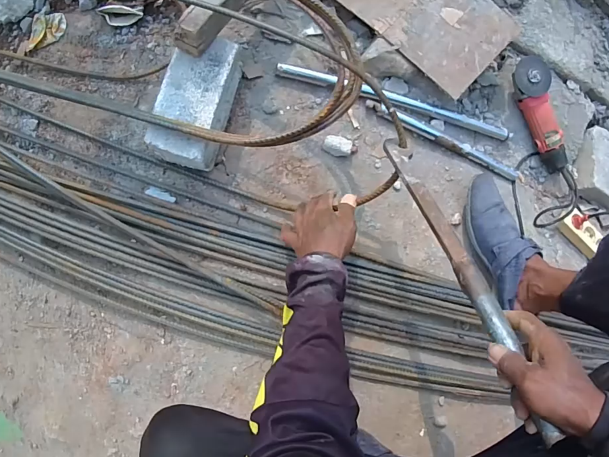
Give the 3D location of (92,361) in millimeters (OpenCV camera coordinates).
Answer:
(-389, 228, 627)

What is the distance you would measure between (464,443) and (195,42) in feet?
2.859

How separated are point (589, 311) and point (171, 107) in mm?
673

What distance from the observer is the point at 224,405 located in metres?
0.645

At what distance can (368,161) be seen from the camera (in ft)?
2.336

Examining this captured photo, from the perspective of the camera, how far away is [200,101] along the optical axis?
56.3 cm

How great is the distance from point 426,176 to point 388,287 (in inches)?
8.83

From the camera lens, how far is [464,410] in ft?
2.338

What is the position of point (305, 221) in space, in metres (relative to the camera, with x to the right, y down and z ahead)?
(0.002, -0.010, 0.555)

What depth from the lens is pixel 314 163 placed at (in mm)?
697

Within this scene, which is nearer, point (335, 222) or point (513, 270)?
point (335, 222)

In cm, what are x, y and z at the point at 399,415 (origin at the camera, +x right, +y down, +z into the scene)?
(16.4, 35.0, 68.4)

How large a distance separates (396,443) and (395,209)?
0.445 meters

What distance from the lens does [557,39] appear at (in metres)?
0.730

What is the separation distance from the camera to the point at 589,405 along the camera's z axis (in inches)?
9.65

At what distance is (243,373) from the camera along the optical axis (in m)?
0.650

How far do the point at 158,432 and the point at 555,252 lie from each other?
0.832m

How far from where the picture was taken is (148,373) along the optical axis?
630 millimetres

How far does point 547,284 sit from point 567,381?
37.2cm
